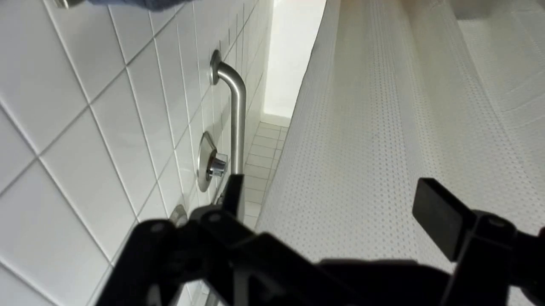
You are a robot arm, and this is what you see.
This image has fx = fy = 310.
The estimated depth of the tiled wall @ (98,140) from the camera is 13.6 inches.
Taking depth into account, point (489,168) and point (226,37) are 24.5 inches apart.
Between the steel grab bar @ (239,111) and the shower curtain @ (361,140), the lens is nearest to the shower curtain.
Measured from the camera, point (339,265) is 3.7 inches away.
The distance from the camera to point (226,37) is 30.7 inches.
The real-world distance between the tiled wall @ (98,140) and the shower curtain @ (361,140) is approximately 14.9 inches.
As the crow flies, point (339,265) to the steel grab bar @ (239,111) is 28.8 inches.
